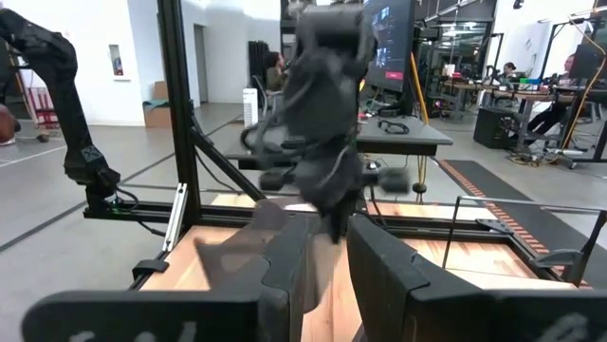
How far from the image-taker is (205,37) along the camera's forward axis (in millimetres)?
5172

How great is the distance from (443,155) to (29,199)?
167.02 inches

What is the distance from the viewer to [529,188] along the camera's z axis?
287.8cm

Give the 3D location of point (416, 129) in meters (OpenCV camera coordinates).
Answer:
(0.411, -0.150, 1.094)

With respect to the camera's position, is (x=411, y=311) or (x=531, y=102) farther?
(x=531, y=102)

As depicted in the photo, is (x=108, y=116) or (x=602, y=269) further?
(x=108, y=116)

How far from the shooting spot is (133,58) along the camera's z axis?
4424 mm

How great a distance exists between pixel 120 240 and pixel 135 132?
295.9cm

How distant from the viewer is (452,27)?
15.730 feet

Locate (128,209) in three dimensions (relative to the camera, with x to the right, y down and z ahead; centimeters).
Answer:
(-42.8, 9.3, 75.6)

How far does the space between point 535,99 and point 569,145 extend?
670mm

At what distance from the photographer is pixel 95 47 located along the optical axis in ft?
14.389

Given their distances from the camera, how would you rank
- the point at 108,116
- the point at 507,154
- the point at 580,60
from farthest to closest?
the point at 108,116
the point at 507,154
the point at 580,60

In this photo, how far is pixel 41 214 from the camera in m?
2.374

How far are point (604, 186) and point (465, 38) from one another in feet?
9.725

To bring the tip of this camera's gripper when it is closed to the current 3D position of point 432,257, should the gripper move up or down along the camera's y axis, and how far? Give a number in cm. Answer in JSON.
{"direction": "down", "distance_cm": 15.5}

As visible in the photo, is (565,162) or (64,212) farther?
(565,162)

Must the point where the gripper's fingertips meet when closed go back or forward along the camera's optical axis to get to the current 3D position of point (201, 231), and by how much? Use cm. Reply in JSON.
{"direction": "forward", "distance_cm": 58.8}

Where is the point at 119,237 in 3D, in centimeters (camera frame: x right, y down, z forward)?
(-125.8, 45.8, 211.6)

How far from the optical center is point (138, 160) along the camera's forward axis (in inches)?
136.33

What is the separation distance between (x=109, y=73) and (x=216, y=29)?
1.794 m

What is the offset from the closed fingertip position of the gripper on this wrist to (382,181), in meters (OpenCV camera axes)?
(0.076, -0.008, 0.221)

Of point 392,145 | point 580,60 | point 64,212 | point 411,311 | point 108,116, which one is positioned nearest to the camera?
point 411,311

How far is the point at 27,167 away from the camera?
3.270 m

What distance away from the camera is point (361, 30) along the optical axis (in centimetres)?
31.2

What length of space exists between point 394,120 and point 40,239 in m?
2.397

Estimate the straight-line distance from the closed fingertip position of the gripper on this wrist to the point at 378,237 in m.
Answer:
0.027
